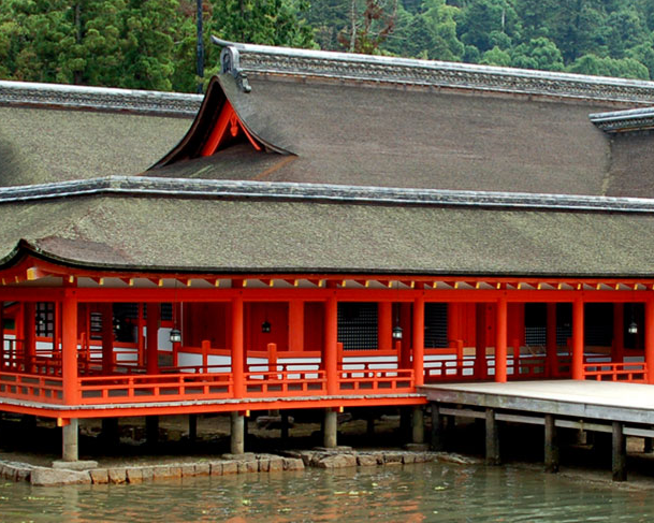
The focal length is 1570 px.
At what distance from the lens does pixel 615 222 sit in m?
32.6

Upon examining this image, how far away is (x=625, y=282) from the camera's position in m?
30.0

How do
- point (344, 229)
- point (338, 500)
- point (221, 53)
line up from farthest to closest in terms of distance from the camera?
point (221, 53), point (344, 229), point (338, 500)

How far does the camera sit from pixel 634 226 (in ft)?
107

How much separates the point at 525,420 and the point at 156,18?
38.7 m

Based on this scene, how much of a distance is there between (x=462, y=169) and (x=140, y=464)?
48.1 feet

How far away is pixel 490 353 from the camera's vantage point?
3307 cm

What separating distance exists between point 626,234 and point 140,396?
36.6 ft

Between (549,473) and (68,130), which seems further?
(68,130)

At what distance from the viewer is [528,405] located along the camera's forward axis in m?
27.0

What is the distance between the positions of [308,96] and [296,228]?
36.0 ft

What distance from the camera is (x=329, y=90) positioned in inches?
1544

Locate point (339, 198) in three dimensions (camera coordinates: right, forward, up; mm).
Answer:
(247, 29708, 1189)

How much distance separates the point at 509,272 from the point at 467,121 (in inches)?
503

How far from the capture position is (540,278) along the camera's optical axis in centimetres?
2870

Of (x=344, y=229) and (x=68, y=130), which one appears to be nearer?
(x=344, y=229)

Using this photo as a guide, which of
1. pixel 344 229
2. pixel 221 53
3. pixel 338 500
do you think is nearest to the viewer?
pixel 338 500

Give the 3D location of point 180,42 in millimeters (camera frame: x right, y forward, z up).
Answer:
(-6164, 67922, 9291)

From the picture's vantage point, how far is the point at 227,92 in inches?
1485

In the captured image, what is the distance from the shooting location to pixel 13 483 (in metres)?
25.6

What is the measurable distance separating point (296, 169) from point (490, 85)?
832 centimetres

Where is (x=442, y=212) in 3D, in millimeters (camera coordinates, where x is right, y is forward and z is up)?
(2268, 30766, 968)

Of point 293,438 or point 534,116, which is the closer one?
point 293,438
